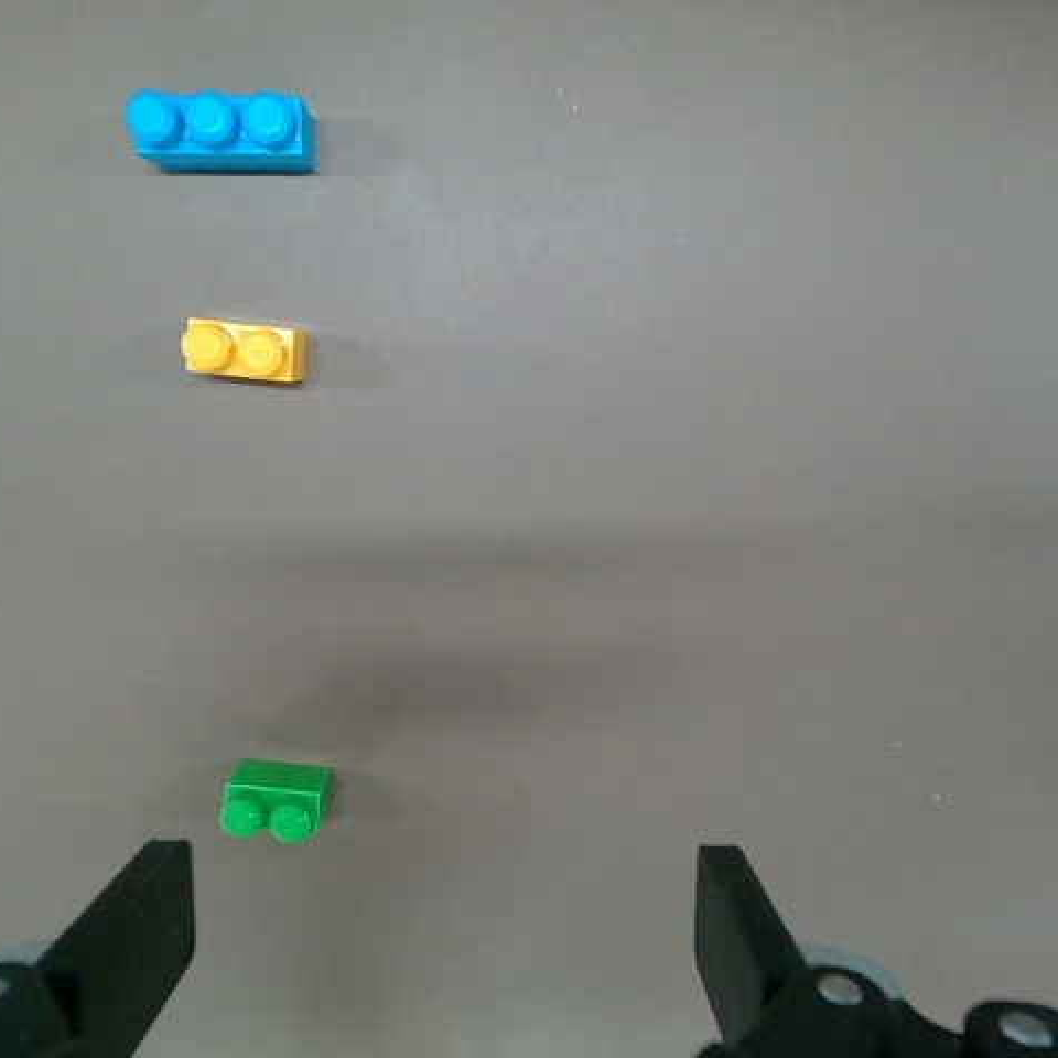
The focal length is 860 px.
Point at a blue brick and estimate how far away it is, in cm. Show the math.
Position in the image: (210, 131)
Endpoints: (131, 131), (314, 131)
Apparent size = 314 − 131 = 183 px
Actual size ≈ 9.8 cm
Depth = focal length × actual size ÷ apparent size = 860 × 9.8 ÷ 183 = 46.1 cm
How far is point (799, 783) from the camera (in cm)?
60.7
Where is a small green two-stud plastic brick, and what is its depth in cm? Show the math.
Position in the image: (272, 794)
Endpoints: (225, 796), (325, 807)
Apparent size = √((325 − 225)² + (807 − 796)²) = 101 px
Actual size ≈ 6.6 cm
Depth = focal length × actual size ÷ apparent size = 860 × 6.6 ÷ 101 = 56.2 cm
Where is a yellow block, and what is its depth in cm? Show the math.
Position in the image: (234, 351)
Endpoints: (181, 343), (303, 358)
Apparent size = √((303 − 181)² + (358 − 343)²) = 123 px
Actual size ≈ 6.9 cm
Depth = focal length × actual size ÷ apparent size = 860 × 6.9 ÷ 123 = 48.2 cm
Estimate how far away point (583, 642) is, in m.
0.581
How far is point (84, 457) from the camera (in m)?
0.547
